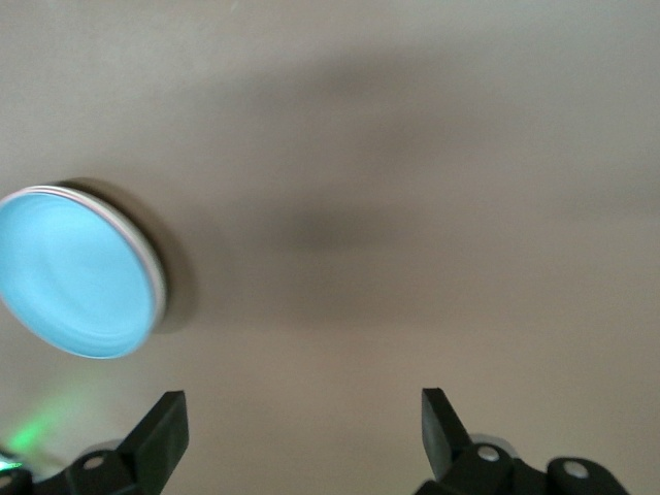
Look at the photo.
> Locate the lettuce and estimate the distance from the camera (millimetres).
lettuce not visible
> Find the depth of the point at (212,475). [millimetres]
approx. 631 millimetres
> Tell me the distance from the viewpoint to the blue plate. [millimetres]
approx. 448 millimetres
